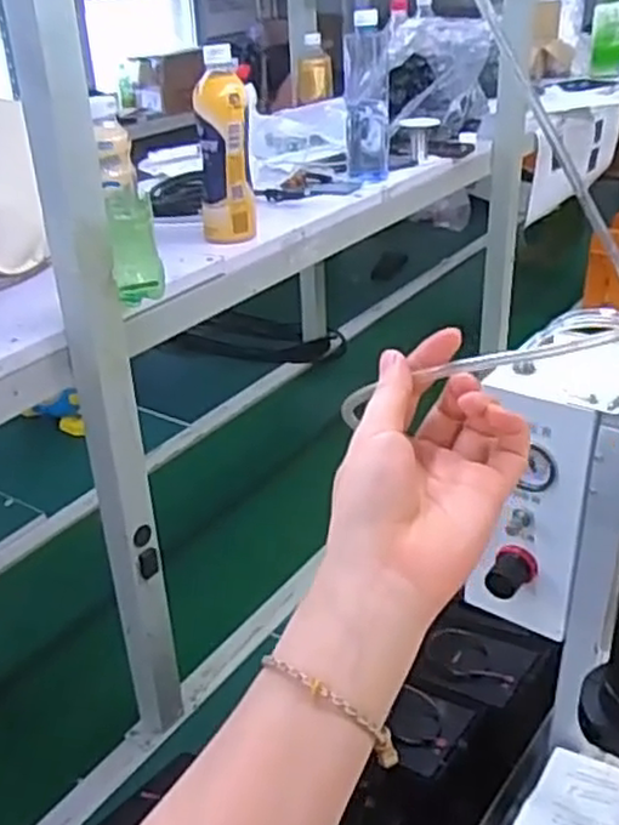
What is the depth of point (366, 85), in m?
1.15
